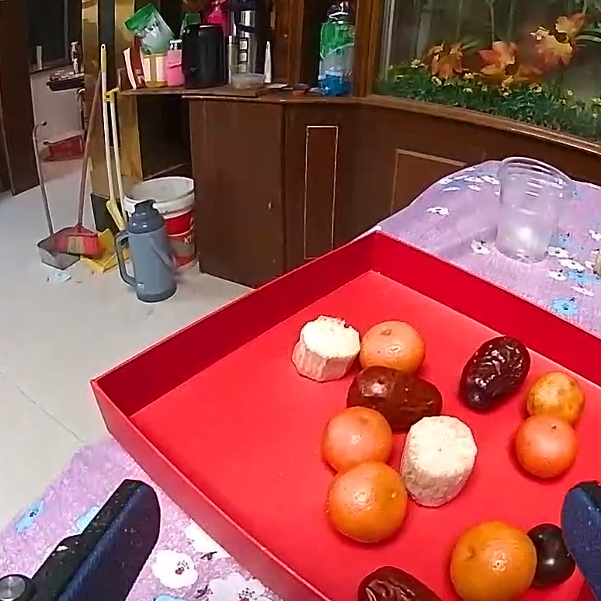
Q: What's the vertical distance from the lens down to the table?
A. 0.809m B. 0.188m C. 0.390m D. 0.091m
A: B
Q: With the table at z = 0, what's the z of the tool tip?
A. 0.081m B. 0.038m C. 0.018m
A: A
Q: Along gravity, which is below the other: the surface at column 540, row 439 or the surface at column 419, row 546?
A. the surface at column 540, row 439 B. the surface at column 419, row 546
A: B
